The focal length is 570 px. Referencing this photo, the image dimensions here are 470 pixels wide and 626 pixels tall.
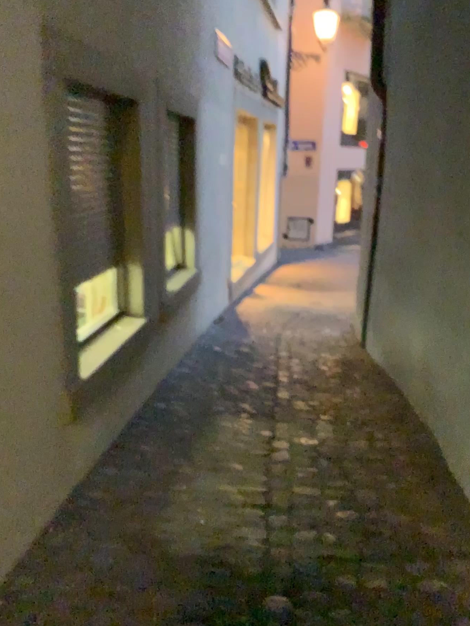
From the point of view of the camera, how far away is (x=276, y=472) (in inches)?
105

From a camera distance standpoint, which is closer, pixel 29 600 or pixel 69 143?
pixel 29 600

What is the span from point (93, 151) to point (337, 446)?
1.88 meters

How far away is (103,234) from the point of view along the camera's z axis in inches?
112

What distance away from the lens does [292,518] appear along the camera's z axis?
2.30m

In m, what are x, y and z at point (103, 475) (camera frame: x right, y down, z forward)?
(-0.57, 0.71, 2.52)

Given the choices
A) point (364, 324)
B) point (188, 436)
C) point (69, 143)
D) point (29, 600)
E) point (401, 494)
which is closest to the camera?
point (29, 600)

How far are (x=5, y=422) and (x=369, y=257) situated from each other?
3.65 metres

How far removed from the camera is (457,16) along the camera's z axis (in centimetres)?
273

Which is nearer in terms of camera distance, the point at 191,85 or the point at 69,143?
the point at 69,143

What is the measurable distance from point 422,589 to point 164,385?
2.15m

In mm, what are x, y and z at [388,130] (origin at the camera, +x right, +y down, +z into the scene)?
(1120, -1336, 4146)

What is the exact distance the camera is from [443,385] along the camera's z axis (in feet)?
9.32

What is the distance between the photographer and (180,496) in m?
2.41

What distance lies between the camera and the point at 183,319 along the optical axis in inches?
173

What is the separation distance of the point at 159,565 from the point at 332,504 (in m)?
0.79

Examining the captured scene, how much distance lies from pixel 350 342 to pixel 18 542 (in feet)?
11.5

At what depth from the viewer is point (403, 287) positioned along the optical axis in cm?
371

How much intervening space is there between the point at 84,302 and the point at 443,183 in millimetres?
1962

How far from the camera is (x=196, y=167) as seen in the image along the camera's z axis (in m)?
4.57

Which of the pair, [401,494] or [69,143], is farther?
[401,494]

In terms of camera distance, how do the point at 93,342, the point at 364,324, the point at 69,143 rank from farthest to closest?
1. the point at 364,324
2. the point at 93,342
3. the point at 69,143

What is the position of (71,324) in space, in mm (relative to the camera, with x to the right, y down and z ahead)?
(-648, 45, 2274)
